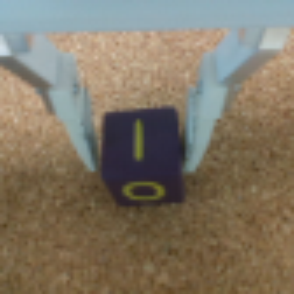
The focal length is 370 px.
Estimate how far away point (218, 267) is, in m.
0.17
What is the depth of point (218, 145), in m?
0.20
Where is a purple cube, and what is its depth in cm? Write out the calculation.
Location: (141, 162)
Opposite edges: (102, 160), (178, 154)
Size in the image = sqrt((178 - 102)^2 + (160 - 154)^2) = 76 px
Real size ≈ 3.4 cm
Distance = focal length * real size / size in the image = 370 * 3.4 / 76 = 16.6 cm
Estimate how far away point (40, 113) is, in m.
0.22
